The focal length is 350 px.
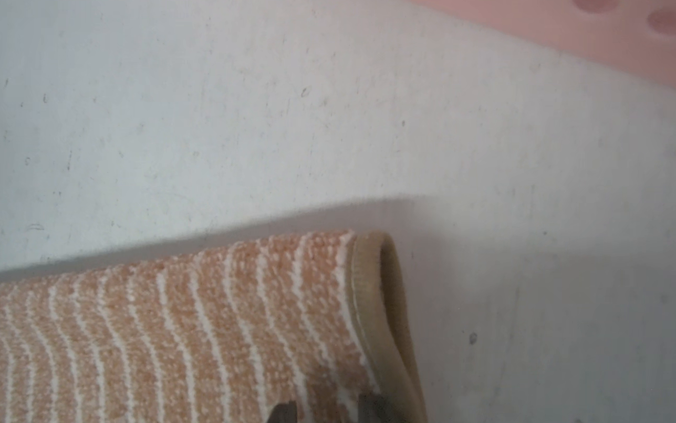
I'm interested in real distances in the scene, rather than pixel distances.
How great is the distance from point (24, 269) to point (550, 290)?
0.643 ft

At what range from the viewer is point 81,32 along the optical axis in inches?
5.78

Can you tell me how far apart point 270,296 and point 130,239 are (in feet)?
0.231

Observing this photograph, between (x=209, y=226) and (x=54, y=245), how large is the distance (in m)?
0.078

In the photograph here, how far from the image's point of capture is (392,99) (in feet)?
0.370

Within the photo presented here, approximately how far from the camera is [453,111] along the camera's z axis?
0.357ft

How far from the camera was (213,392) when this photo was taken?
105mm

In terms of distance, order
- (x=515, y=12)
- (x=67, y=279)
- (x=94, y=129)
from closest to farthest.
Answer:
(x=515, y=12), (x=67, y=279), (x=94, y=129)

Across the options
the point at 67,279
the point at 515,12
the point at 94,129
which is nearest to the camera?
the point at 515,12

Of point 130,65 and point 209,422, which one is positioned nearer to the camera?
point 209,422

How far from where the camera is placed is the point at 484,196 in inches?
4.13

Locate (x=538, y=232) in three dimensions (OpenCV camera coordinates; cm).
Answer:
(5.1, 0.5, 10.2)

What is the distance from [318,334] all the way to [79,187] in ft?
0.392

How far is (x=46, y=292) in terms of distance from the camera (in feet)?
0.388

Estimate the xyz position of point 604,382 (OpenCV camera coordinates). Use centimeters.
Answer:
(6.2, 3.8, 9.6)

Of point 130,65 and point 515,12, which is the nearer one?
point 515,12

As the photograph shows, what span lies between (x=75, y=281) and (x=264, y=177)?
79 mm

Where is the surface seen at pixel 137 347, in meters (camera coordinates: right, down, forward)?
(-0.068, 0.043, 0.111)

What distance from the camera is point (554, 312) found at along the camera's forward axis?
0.100 metres

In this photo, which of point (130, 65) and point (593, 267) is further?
point (130, 65)

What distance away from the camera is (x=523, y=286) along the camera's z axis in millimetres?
101

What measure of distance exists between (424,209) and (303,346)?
0.163 ft

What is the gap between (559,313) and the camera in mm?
99
